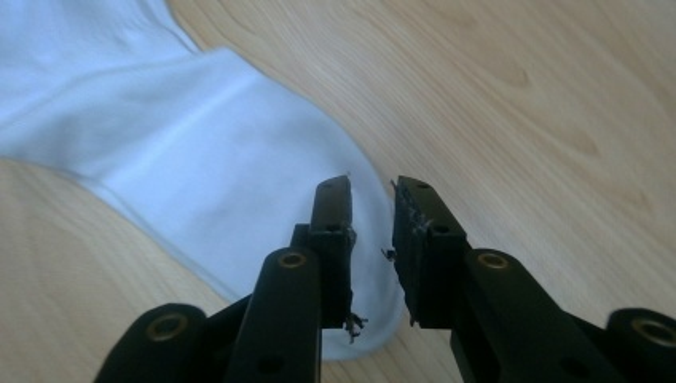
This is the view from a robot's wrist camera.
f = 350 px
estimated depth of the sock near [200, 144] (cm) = 15.5
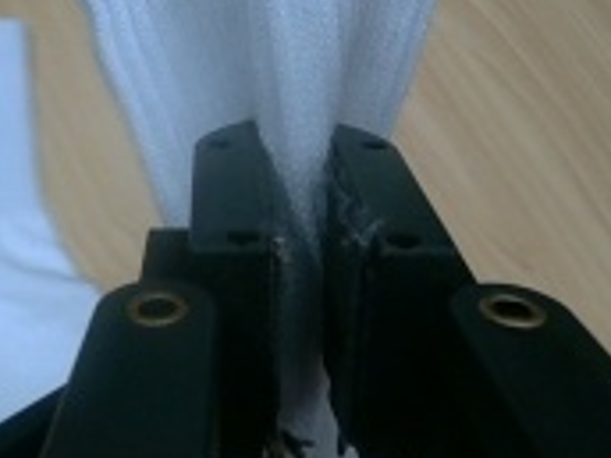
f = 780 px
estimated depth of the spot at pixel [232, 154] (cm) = 9.8
